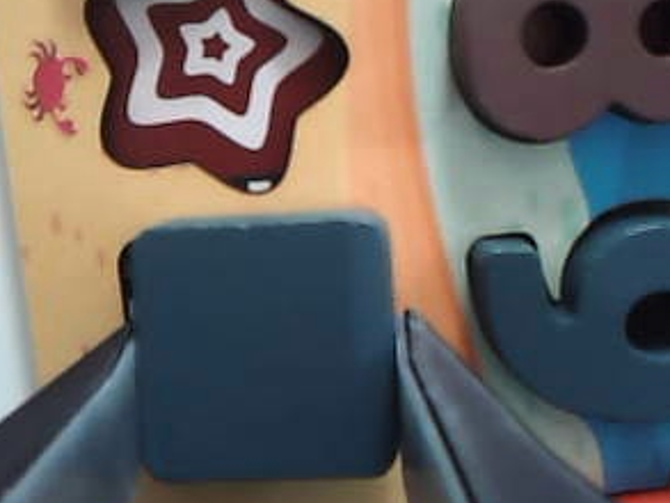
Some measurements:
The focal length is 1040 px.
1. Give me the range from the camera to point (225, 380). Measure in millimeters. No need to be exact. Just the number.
124
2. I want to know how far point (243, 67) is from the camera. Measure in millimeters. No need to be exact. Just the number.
137
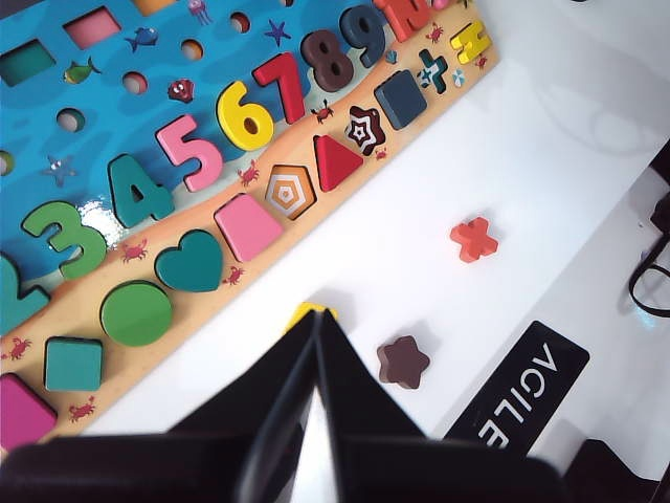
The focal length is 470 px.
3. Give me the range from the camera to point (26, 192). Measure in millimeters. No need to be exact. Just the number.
226
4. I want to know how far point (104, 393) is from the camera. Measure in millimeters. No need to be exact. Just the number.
244
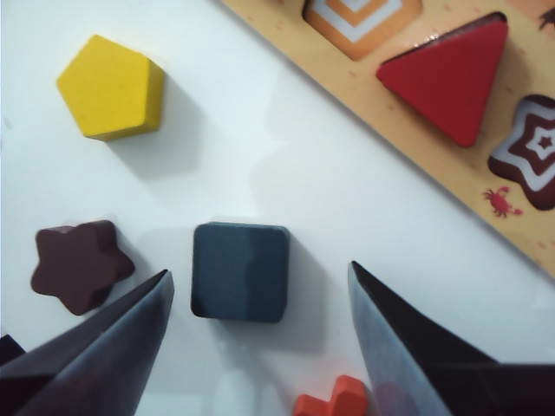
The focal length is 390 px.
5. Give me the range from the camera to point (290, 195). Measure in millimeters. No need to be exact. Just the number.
136
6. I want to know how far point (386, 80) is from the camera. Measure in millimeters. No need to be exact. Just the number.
115
